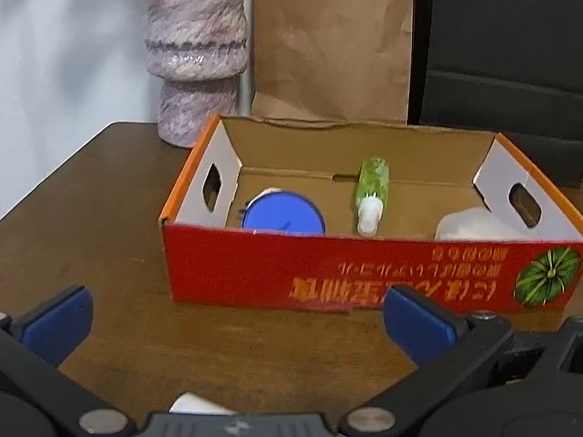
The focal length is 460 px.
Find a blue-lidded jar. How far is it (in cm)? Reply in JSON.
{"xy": [283, 212], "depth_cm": 36.6}
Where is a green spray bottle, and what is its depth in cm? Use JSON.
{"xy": [372, 185], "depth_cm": 43.6}
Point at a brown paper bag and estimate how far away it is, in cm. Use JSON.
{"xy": [331, 30], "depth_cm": 53.6}
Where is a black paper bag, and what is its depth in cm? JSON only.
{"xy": [512, 37], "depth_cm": 45.1}
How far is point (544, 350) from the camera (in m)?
0.079
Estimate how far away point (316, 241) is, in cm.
28.4
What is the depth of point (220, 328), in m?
0.304
